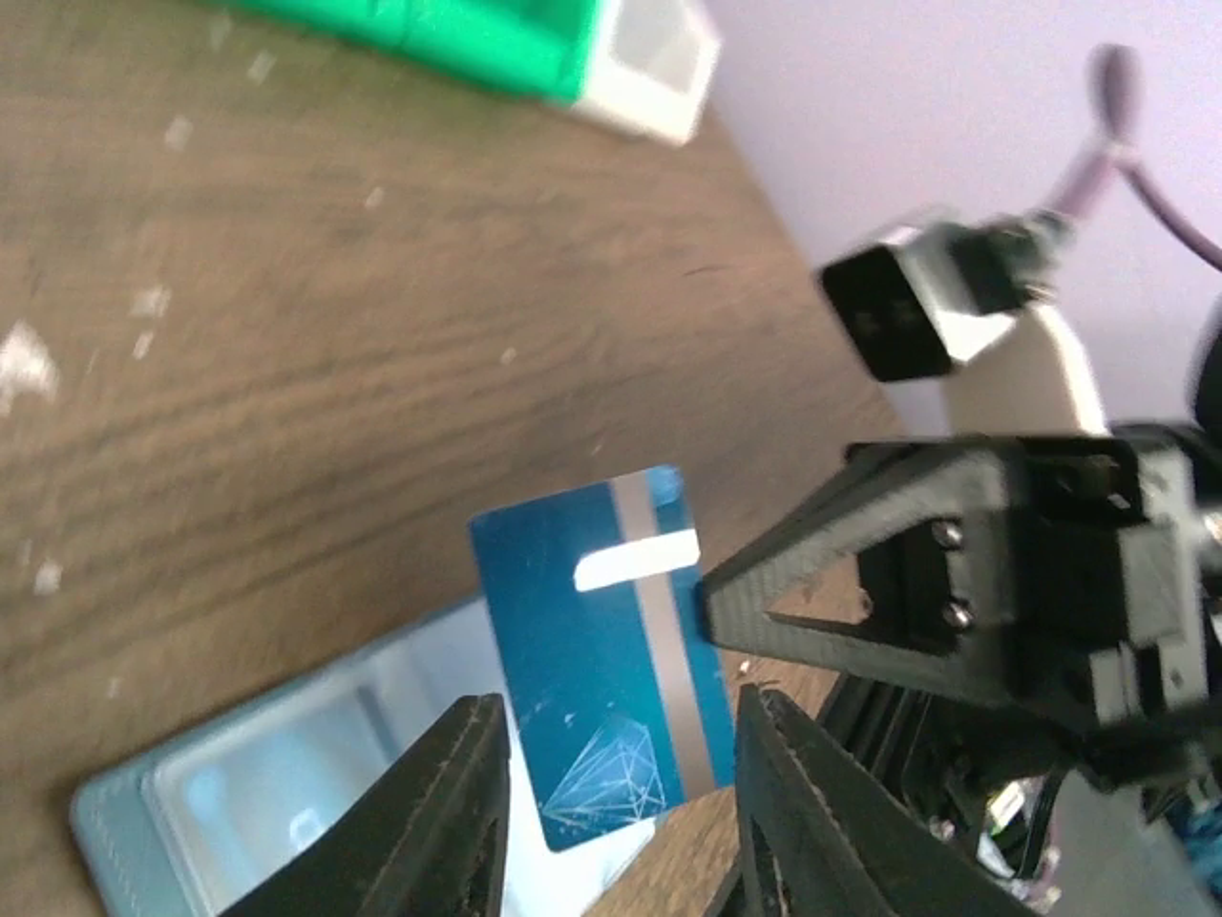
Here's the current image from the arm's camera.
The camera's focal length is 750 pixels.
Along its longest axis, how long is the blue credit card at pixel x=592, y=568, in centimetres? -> around 8.3 cm
